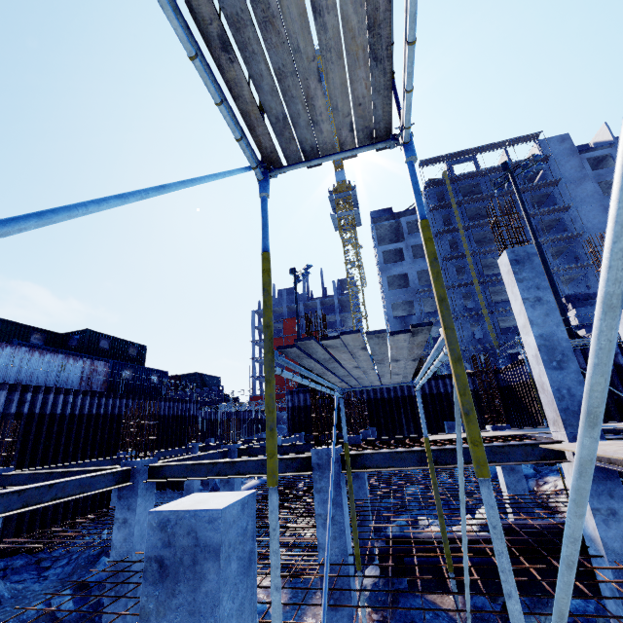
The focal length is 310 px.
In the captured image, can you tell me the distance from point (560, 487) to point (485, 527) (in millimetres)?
5982

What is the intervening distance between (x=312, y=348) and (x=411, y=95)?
2.29 m

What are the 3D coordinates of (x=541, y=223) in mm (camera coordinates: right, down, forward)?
(30879, -11816, 41781)

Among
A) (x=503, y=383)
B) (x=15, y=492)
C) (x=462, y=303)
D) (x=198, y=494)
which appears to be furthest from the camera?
(x=462, y=303)

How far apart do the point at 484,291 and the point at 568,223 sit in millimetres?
13891

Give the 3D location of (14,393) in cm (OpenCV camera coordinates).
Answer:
(-1309, 362, 1371)

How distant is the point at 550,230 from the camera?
4359cm

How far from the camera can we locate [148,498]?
7855 mm

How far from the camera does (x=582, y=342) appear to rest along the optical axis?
13031 mm

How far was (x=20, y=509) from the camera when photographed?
5465 mm

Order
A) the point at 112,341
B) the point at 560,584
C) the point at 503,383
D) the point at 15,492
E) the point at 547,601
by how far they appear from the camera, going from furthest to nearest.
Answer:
the point at 112,341 > the point at 503,383 > the point at 547,601 > the point at 15,492 > the point at 560,584

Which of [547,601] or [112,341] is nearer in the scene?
[547,601]

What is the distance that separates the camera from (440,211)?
44156 mm

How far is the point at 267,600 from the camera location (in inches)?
369

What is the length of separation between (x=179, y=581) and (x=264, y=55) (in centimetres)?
383

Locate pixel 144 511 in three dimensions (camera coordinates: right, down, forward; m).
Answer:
(-4.12, 4.93, 7.68)

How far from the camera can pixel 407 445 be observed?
8969mm

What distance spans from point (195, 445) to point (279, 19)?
1971 centimetres

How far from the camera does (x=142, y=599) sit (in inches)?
85.0

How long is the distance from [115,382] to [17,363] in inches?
247

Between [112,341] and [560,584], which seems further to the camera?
[112,341]

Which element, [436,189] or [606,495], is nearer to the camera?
[606,495]

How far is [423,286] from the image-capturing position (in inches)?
1629
